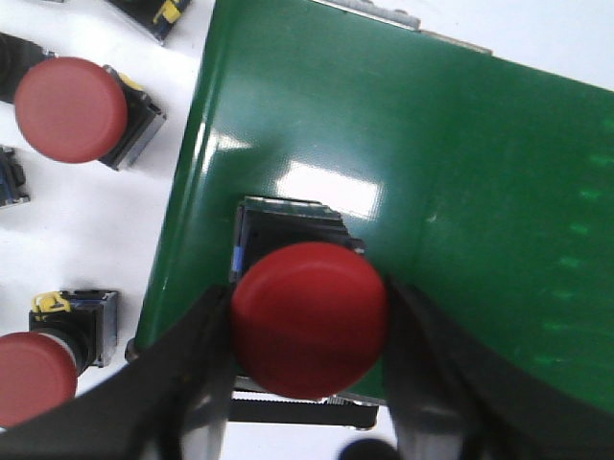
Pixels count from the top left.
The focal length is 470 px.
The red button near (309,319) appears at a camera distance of 0.112 m.
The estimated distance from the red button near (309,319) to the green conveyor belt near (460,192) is 0.109 m.
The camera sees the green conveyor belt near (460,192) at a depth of 0.195 m.
